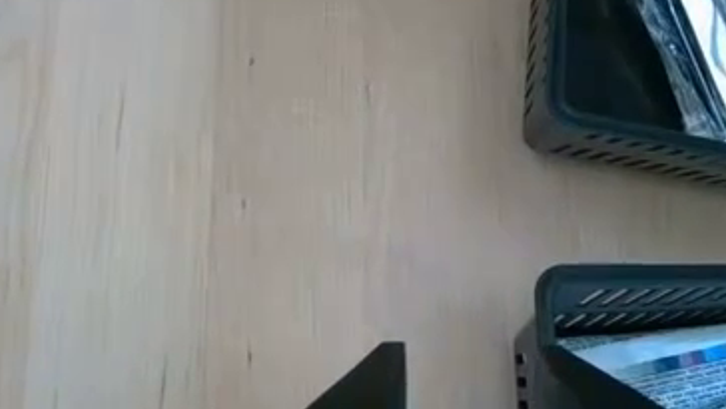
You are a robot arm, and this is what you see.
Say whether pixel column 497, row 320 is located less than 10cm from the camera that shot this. no
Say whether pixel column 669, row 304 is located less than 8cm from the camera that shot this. no
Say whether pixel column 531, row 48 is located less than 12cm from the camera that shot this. no
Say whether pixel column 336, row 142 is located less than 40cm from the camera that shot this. yes
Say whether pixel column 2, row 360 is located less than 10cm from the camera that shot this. no
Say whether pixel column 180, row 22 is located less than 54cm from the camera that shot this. yes
